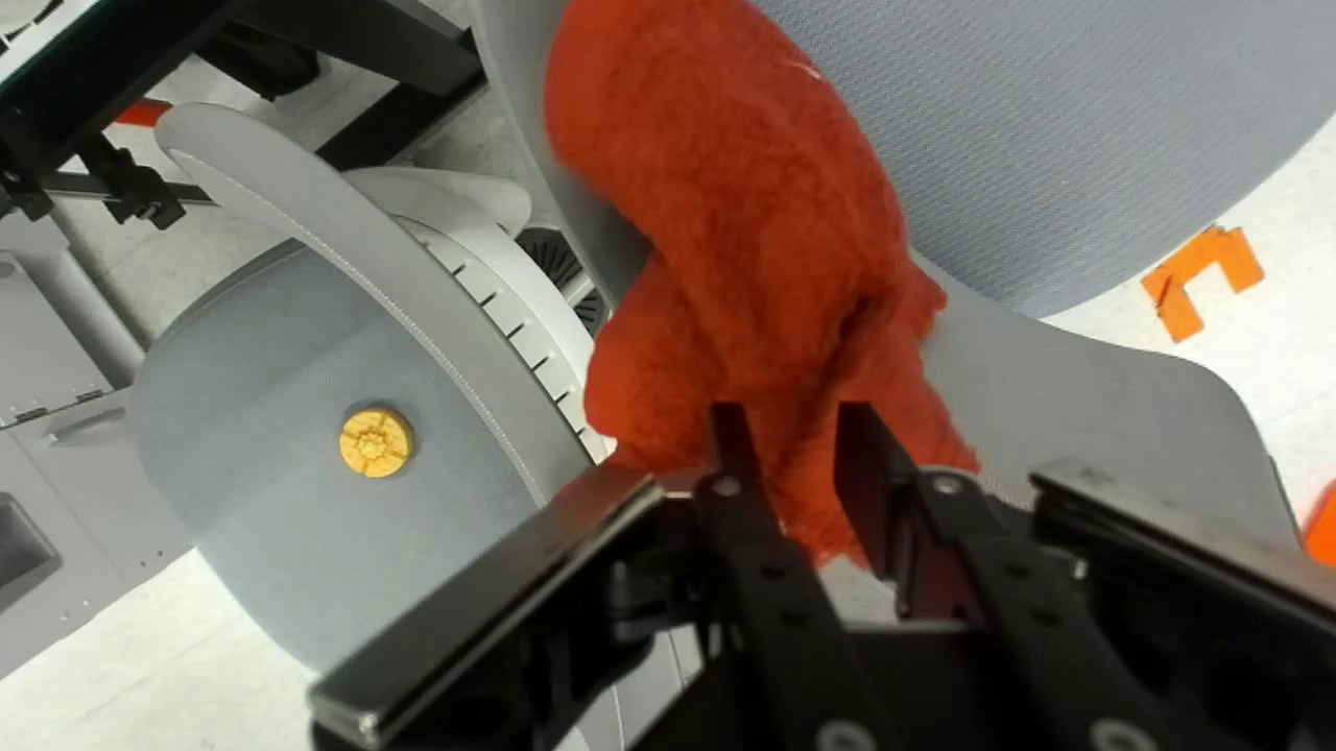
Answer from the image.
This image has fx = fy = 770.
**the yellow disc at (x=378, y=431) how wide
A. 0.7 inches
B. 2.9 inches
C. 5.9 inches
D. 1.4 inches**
B.

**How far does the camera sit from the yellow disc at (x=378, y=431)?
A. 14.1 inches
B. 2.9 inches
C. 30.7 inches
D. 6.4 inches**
C.

